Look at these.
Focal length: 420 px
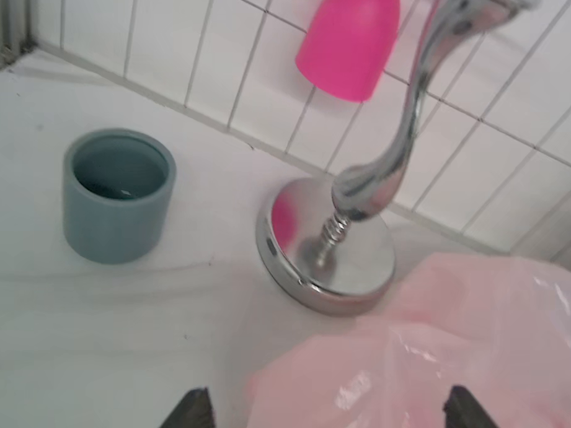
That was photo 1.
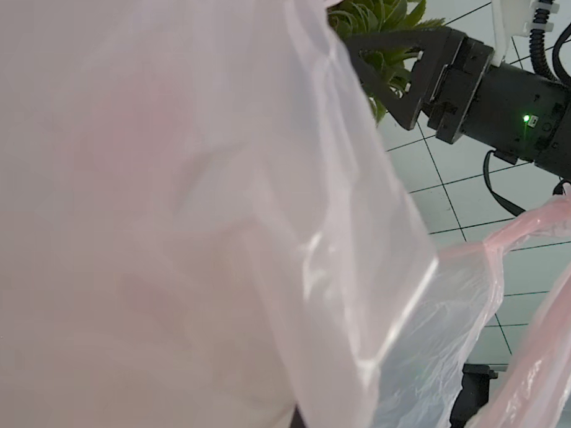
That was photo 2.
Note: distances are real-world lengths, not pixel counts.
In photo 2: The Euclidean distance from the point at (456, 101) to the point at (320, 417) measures 9.2 in.
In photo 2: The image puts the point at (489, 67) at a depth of 10.3 in.
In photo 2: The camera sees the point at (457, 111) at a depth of 10.4 in.
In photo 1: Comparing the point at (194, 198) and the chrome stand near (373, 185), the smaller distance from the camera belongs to the chrome stand near (373, 185).
